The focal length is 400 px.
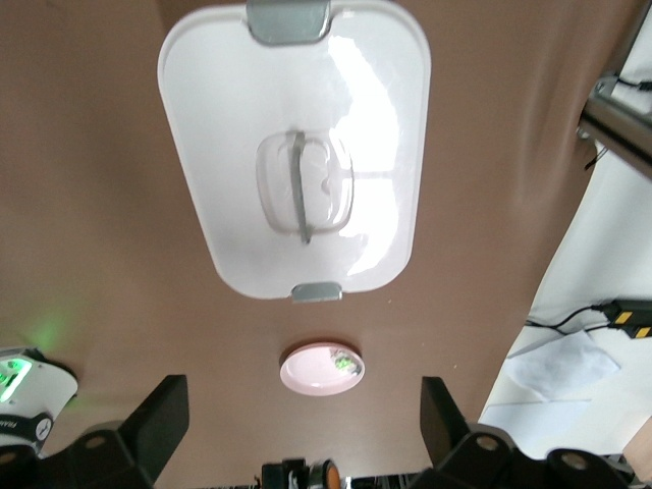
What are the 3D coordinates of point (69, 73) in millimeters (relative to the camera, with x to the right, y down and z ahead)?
(-304, -205, 458)

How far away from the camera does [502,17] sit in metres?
0.45

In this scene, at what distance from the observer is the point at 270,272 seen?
475 millimetres

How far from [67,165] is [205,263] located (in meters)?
0.24

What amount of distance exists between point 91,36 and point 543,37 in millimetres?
522

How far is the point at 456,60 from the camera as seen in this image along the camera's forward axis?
47.8cm

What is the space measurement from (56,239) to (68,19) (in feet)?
1.07

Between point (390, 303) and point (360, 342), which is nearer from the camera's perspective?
point (390, 303)

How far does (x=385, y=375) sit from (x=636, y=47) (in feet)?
2.39

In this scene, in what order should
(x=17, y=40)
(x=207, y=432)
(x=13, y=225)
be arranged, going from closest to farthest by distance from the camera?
(x=17, y=40)
(x=13, y=225)
(x=207, y=432)

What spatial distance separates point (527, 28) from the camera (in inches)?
18.08

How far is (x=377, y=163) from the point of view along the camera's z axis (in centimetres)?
39.2

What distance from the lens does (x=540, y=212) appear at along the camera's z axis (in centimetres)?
63.3

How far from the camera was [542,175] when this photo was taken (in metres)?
0.59

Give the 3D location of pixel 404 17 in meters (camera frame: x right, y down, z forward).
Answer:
(0.060, -0.184, 0.313)

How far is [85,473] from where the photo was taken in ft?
0.30

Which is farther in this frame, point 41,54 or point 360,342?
point 360,342
